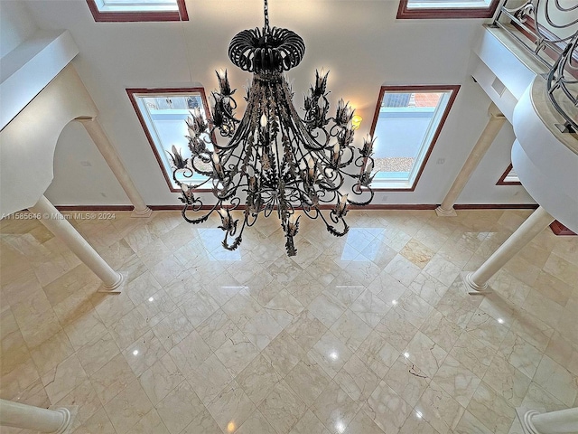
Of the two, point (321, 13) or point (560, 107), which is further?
point (321, 13)

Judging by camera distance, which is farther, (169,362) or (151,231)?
(151,231)

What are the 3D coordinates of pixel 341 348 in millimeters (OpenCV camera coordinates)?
(691, 1720, 4234)

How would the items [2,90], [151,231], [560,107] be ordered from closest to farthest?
1. [560,107]
2. [2,90]
3. [151,231]

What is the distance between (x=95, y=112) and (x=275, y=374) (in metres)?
4.24

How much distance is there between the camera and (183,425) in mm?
3658

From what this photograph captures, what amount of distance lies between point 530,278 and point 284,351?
3868mm

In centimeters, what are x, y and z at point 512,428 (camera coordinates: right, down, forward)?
(249, 235, 360)

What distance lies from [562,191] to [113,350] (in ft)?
16.7

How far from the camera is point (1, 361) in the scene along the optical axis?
4.16 m

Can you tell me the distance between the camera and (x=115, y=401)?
12.5ft

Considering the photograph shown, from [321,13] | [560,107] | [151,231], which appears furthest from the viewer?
[151,231]

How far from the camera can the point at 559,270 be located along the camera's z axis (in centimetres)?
498

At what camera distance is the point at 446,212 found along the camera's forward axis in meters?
5.82

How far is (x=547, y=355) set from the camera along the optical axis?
4.12 meters

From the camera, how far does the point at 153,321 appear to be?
451 cm

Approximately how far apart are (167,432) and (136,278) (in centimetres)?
224

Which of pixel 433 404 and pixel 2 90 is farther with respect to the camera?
pixel 433 404

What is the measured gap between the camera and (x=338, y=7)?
11.7 feet

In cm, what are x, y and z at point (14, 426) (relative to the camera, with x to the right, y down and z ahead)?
(-255, 195, 302)

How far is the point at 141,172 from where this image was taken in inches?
211

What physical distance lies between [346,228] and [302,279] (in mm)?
2753

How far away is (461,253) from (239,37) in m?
4.87
